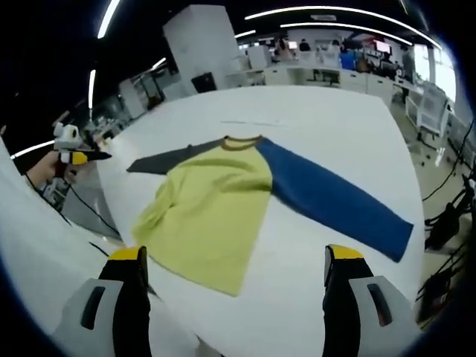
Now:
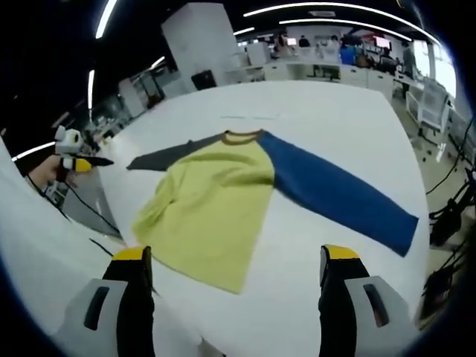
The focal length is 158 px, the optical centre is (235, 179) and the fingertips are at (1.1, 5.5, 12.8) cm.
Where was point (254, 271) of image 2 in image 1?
[252, 276]
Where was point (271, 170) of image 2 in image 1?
[269, 177]
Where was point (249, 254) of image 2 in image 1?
[246, 259]
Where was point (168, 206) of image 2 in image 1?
[168, 210]
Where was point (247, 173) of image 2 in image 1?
[246, 179]
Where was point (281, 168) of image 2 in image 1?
[279, 175]
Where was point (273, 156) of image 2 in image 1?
[271, 163]
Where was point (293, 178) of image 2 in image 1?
[290, 184]
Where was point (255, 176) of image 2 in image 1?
[254, 183]
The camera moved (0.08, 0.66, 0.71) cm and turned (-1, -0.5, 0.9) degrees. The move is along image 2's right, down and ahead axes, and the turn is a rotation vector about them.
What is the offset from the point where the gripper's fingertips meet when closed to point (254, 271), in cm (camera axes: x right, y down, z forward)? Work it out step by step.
In image 1: (252, 276)
Lens distortion: too large to triangulate
Estimated depth ~ 19.8 cm
Right of the camera ~ 2.7 cm
Down from the camera ~ 13.3 cm
From the fingertips = (right, down, depth) - fingertips = (2.7, 13.3, 19.8) - (1.1, 5.5, 12.8) = (1.6, 7.8, 7.0) cm
Between the fingers? no
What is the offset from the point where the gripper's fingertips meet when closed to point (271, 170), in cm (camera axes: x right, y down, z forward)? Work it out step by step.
In image 1: (269, 177)
Lens distortion: small
With the camera's turn undone = (269, 177) rotated by (1, 0.5, -0.9) degrees = (270, 174)
Shift in y = 174 - 170 = 4 px, too small to triangulate
Estimated depth ~ 30.3 cm
Right of the camera = (x - centre x) * depth / focal length = (271 - 235) * 30.3 / 158 = 6.9 cm
Down from the camera = (y - centre y) * depth / focal length = (170 - 179) * 30.3 / 158 = -1.7 cm
From the fingertips = (right, down, depth) - fingertips = (6.9, -1.7, 30.3) - (1.1, 5.5, 12.8) = (5.8, -7.2, 17.5) cm
Between the fingers? no
